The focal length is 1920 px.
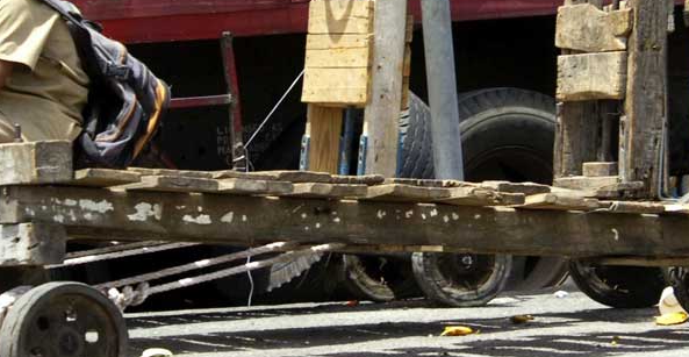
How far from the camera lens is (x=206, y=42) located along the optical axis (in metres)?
10.7

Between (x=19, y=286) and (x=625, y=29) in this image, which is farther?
(x=625, y=29)

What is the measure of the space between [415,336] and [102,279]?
112 inches

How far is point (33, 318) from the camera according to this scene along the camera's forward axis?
18.8ft

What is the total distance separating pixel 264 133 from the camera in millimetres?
10848

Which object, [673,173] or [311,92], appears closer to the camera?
[311,92]

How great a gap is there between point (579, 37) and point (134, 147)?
2.62m

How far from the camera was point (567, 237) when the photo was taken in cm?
712

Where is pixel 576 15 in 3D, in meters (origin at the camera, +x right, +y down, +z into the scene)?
(1.01, -0.70, 8.31)

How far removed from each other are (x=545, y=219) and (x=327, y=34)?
7.62 ft

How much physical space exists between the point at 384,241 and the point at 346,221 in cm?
19

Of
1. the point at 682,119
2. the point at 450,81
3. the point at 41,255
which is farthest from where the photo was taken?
the point at 682,119

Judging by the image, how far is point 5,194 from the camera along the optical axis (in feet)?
19.2

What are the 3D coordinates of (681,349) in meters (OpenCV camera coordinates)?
(1.25, 0.63, 7.16)

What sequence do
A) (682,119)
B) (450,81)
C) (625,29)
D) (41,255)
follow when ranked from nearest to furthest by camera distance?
(41,255)
(625,29)
(450,81)
(682,119)

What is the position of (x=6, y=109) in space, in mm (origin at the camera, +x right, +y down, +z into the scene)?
(-1099, -223, 6240)

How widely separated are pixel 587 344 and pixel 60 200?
255 cm

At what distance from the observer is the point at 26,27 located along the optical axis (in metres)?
6.15

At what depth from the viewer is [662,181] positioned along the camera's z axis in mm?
8257

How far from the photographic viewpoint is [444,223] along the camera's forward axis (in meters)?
6.84

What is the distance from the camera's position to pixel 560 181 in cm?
822

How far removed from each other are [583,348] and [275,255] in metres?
1.53

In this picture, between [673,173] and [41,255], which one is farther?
[673,173]
